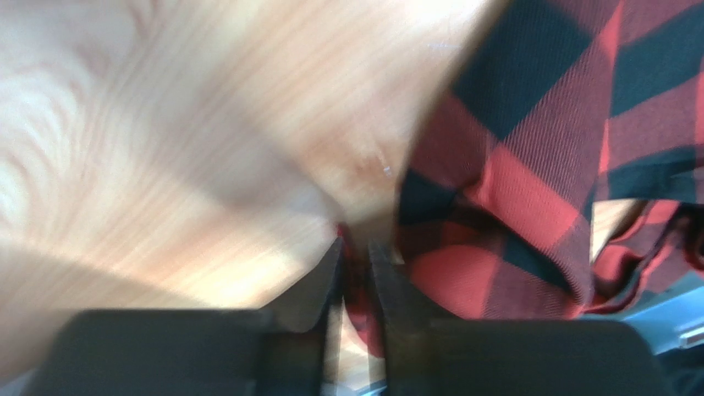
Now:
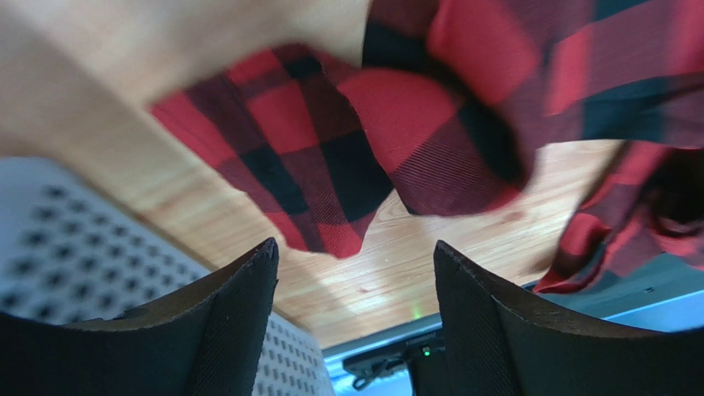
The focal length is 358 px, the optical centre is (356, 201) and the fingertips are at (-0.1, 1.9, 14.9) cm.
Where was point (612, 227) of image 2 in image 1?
[645, 255]
